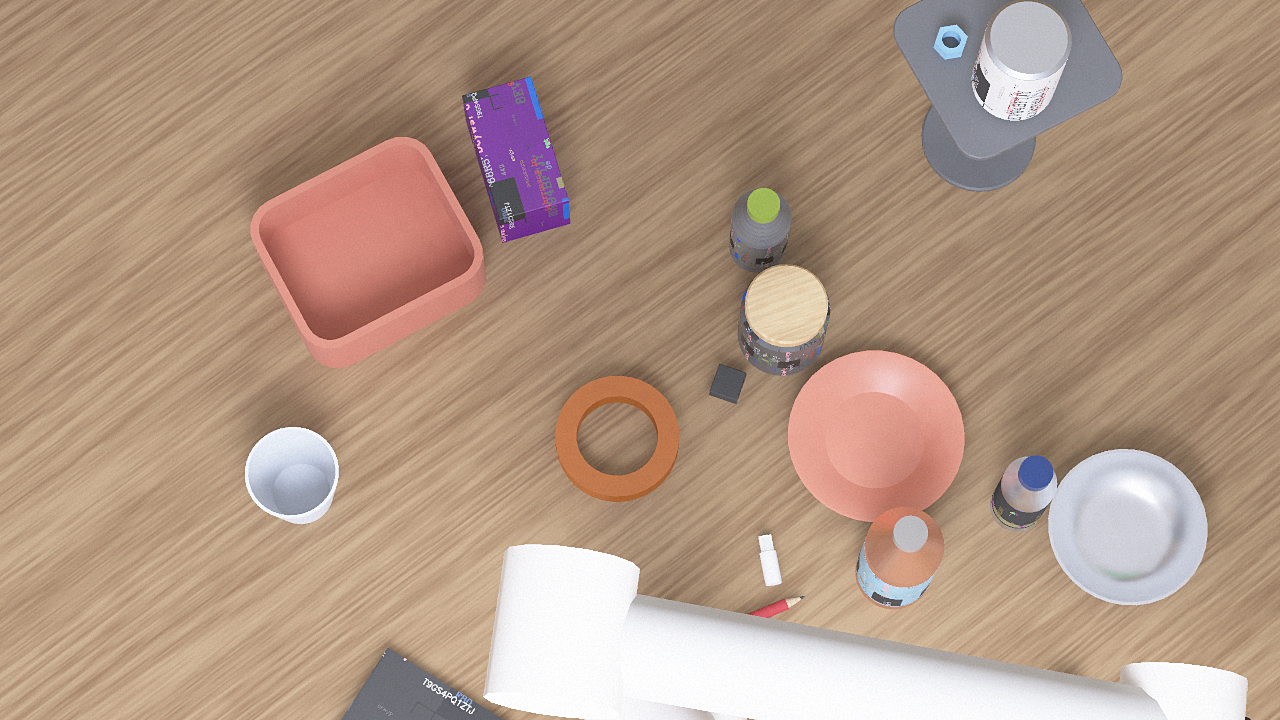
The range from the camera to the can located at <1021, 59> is 8.3 ft.
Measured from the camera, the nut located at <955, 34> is 8.6 ft away.
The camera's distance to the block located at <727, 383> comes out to 9.1 ft.
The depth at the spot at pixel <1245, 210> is 9.3 ft.
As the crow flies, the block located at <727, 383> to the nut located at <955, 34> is 1.3 ft.
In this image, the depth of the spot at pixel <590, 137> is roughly 9.4 ft.
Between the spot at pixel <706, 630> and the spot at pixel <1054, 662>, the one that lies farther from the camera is the spot at pixel <1054, 662>.
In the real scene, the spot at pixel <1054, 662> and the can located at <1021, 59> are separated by 1.9 ft, point to point.
